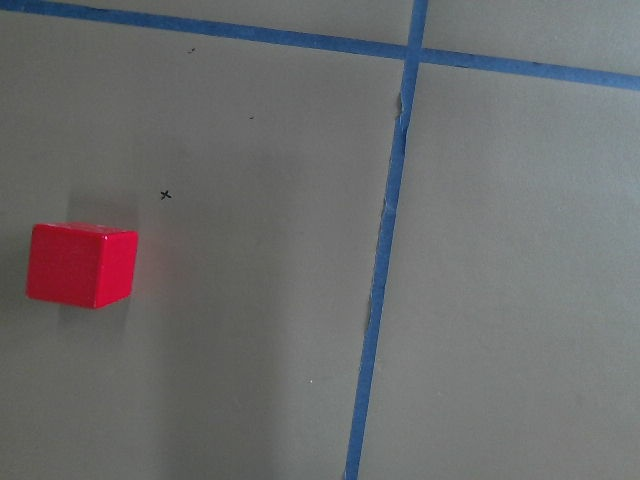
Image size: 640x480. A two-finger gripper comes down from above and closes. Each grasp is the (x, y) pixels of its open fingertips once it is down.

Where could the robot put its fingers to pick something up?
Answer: [[68, 316], [78, 200]]

